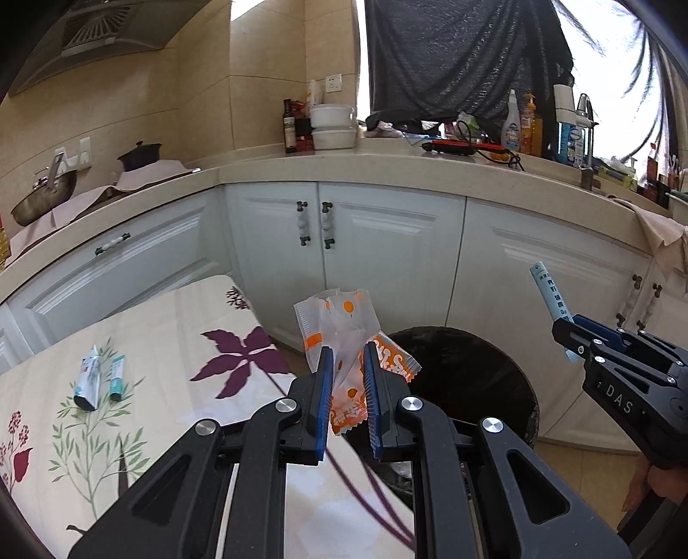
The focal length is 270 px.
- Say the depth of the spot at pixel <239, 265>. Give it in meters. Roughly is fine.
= 0.93
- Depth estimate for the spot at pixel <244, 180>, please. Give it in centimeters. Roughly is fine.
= 69
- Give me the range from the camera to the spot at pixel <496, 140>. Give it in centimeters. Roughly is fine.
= 74
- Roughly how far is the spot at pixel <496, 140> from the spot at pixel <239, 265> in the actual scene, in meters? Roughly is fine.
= 1.07
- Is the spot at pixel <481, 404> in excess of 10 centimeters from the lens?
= Yep.
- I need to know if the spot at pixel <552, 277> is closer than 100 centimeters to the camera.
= Yep.
